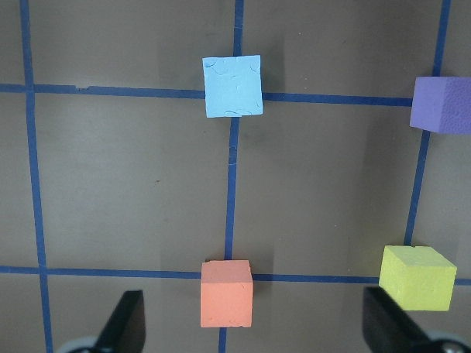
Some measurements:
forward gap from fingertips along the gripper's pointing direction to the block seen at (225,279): 257 millimeters
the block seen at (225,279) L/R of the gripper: Left
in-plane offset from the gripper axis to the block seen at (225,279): Left: 11 millimeters / down: 104 millimeters
